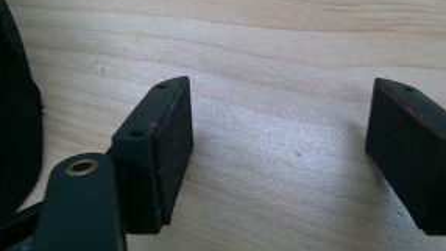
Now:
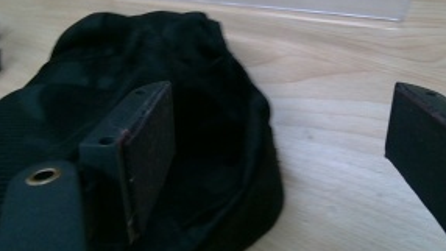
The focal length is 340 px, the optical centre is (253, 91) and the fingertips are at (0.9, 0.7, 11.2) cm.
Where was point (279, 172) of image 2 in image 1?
[43, 124]
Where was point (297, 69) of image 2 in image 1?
out of view
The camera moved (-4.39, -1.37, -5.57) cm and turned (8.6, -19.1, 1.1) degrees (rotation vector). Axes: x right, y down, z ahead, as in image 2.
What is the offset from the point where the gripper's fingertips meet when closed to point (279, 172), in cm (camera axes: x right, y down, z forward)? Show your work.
In image 1: (43, 124)
Lens distortion: small
With the camera's turn undone = (43, 124) rotated by (-8.6, 19.1, -1.1) degrees = (175, 172)
Shift in x = 175 − 279 = -104 px
Pixels from centre = 175 − 253 = -78 px
Depth = (focal length × move right − pixels from centre × move ahead) ÷ shift = (340 × (-4.39) − (-78) × (-5.57)) ÷ (-104) = (-1492.6 − 434.46) ÷ (-104) = -1927.06 ÷ (-104) = 18.5 cm
Right of the camera = (x − centre x) × depth ÷ focal length = (279 − 253) × 18.5 ÷ 340 = 1.4 cm
Down from the camera = (y − centre y) × depth ÷ focal length = (172 − 91) × 18.5 ÷ 340 = 4.4 cm
Offset = (right, down, depth) − fingertips = (1.4, 4.4, 18.5) − (0.9, 0.7, 11.2) = (0.5, 3.7, 7.3) cm
Between the fingers? no
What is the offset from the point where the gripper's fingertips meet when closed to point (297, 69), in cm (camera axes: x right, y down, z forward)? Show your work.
In image 1: out of view, so can't triangulate
Estimated depth ≈ 22.3 cm
Right of the camera = (x − centre x) × depth ÷ focal length = (297 − 253) × 22.3 ÷ 340 = 2.9 cm
Down from the camera = (y − centre y) × depth ÷ focal length = (69 − 91) × 22.3 ÷ 340 = -1.4 cm
Offset = (right, down, depth) − fingertips = (2.9, -1.4, 22.3) − (0.9, 0.7, 11.2) = (2.0, -2.1, 11.1) cm
Between the fingers? no
